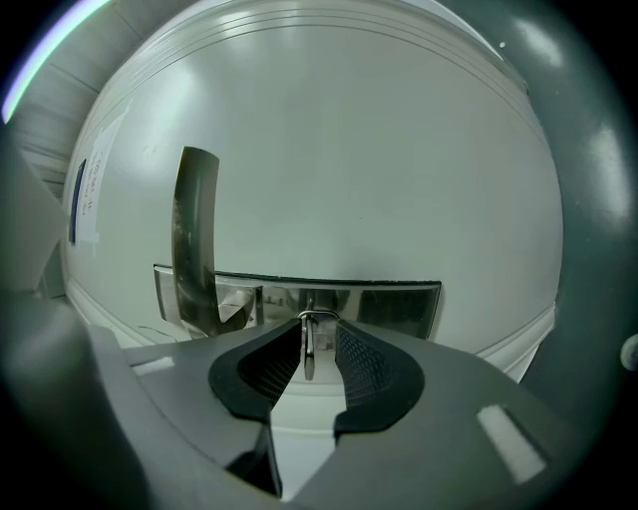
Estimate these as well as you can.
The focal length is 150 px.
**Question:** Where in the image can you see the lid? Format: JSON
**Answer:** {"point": null}

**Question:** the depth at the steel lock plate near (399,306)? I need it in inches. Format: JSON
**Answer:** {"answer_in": 4.8}

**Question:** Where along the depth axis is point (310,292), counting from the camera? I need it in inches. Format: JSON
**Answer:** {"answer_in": 4.8}

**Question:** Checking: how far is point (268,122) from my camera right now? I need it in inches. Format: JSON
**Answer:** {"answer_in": 4.4}

